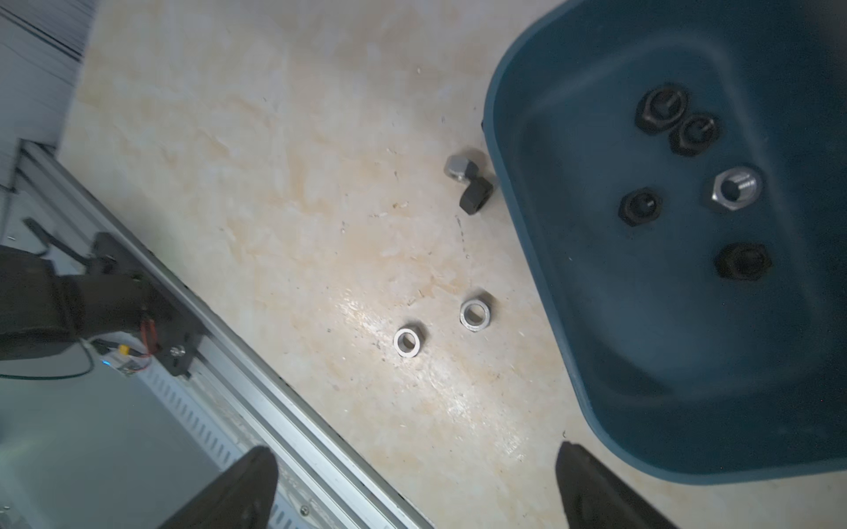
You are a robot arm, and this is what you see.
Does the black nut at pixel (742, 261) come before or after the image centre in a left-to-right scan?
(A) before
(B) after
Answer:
(B) after
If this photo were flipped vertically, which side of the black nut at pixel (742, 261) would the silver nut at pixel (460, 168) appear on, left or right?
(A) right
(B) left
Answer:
(B) left
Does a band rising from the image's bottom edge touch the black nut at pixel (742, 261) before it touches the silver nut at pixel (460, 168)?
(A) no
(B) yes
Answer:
(B) yes
